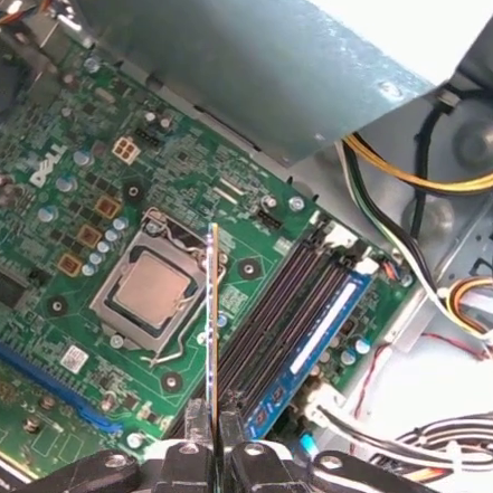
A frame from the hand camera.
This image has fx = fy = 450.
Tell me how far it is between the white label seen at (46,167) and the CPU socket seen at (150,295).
My estimate is 0.089 meters.
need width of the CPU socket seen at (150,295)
The CPU socket seen at (150,295): about 0.049 meters.
